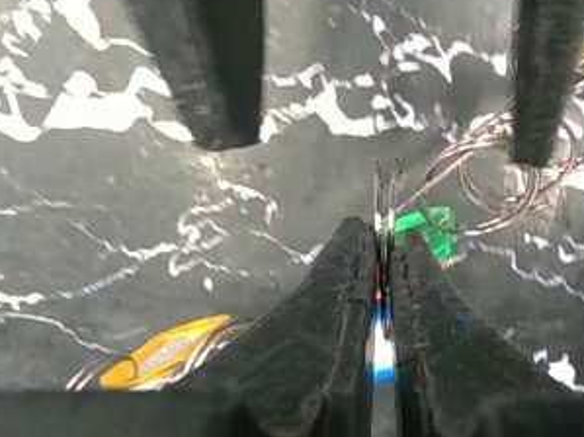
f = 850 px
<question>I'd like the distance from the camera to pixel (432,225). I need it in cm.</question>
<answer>about 26.6 centimeters</answer>
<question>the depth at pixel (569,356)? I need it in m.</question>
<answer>about 0.267 meters</answer>
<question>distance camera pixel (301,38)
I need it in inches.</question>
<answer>about 10.4 inches</answer>
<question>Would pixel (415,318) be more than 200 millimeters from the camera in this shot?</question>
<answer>no</answer>
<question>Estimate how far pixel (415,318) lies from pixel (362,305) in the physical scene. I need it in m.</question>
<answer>about 0.008 meters</answer>
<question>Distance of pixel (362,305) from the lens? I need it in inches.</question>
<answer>about 4.1 inches</answer>
